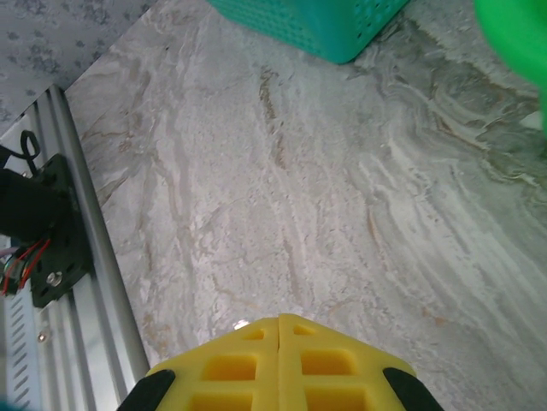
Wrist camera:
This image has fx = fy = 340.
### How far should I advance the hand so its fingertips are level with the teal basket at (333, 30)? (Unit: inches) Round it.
8 inches along the approach axis.

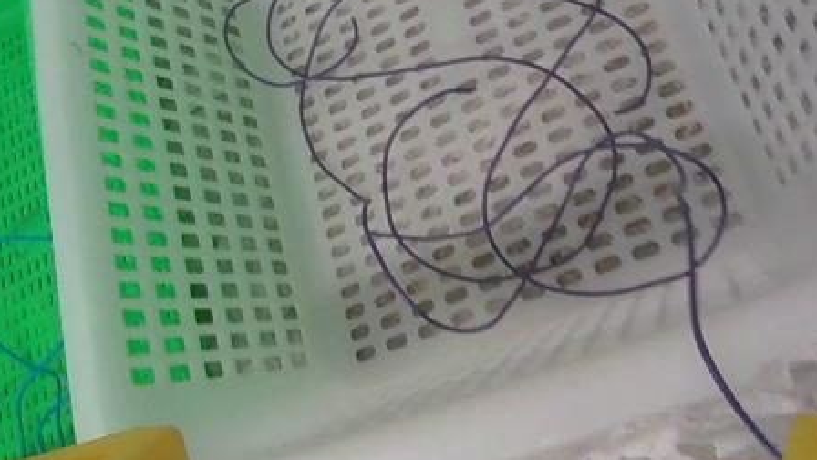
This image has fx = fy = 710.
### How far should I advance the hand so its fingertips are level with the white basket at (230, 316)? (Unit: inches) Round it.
7 inches along the approach axis.

